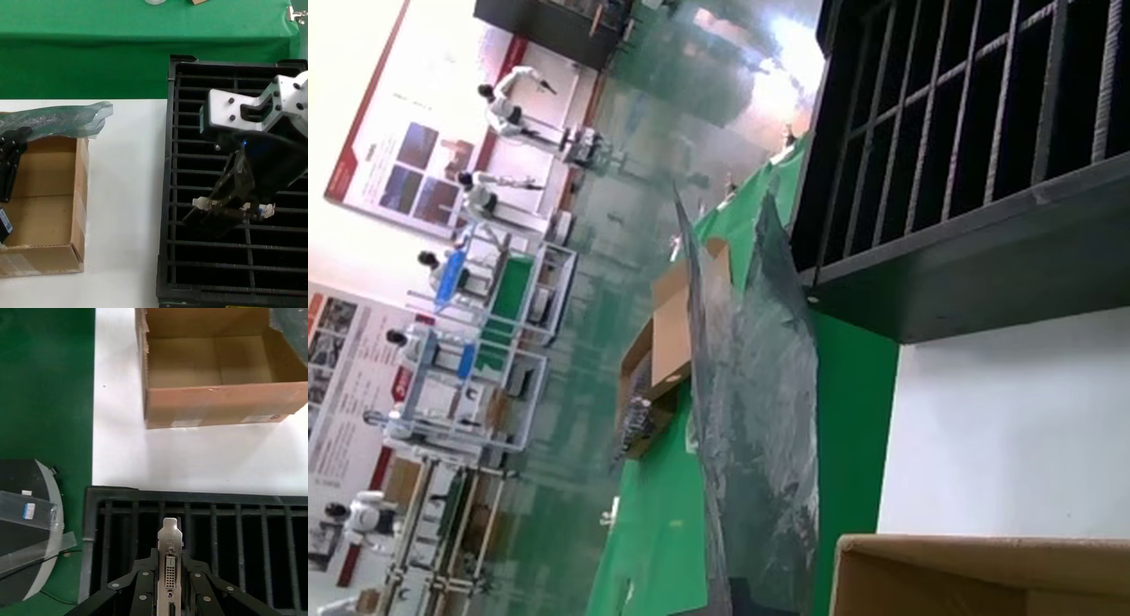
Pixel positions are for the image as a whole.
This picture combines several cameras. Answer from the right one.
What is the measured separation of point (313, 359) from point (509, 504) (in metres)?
2.380

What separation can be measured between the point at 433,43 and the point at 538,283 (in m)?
2.847

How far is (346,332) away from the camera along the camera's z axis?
6594mm

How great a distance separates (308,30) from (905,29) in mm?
7817

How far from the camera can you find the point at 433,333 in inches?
234.91

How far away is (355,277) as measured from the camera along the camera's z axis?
6.687 metres

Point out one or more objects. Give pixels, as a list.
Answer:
- bag (753,366)

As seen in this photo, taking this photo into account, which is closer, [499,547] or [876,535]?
[876,535]

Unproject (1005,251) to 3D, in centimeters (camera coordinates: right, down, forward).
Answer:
(18.0, -3.5, 44.8)

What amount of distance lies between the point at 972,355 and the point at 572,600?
12.169ft

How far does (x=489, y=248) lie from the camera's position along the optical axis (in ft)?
21.578

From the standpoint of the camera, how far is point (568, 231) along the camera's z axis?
704.7 cm

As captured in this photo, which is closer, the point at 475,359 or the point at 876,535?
the point at 876,535

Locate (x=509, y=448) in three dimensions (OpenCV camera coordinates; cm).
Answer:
(-179.7, 120.8, 593.0)

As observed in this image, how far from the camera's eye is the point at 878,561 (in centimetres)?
42.3

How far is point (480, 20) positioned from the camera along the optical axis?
731.4cm

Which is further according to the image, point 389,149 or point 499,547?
point 389,149

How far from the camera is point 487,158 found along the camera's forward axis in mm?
7195
